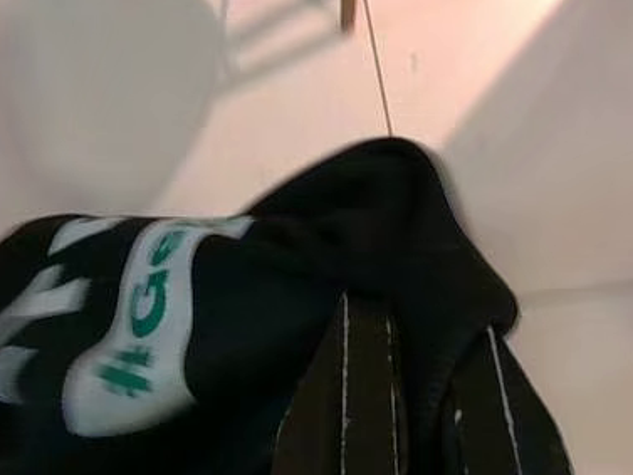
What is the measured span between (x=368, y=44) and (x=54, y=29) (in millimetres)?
426

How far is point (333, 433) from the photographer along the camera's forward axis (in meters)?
0.073

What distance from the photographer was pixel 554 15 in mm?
950

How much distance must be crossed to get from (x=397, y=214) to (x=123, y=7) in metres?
0.920

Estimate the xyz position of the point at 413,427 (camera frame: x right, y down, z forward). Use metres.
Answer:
(0.011, 0.022, 0.080)

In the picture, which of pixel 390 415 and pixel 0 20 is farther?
pixel 0 20

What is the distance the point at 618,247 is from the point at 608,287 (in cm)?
5.6

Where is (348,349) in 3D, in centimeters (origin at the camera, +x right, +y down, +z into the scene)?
(0.4, 1.4, 8.3)

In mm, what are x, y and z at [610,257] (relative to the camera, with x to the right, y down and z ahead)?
(373, 25, 847)

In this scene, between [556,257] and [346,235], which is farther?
[556,257]

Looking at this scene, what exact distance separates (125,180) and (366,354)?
2.706 ft

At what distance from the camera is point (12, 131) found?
2.893 ft

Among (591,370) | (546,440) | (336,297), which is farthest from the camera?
(591,370)

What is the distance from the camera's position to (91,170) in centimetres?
86.8

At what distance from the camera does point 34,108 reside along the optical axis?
0.890 metres

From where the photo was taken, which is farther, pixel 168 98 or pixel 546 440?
pixel 168 98

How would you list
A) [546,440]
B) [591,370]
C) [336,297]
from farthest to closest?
1. [591,370]
2. [336,297]
3. [546,440]

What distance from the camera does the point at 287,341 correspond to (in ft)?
0.390

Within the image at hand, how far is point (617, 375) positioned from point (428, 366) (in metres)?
0.821

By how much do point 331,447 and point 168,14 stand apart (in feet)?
3.116

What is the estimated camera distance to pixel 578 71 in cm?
92.3

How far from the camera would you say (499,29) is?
3.093 feet

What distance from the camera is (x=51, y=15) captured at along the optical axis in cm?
93.0
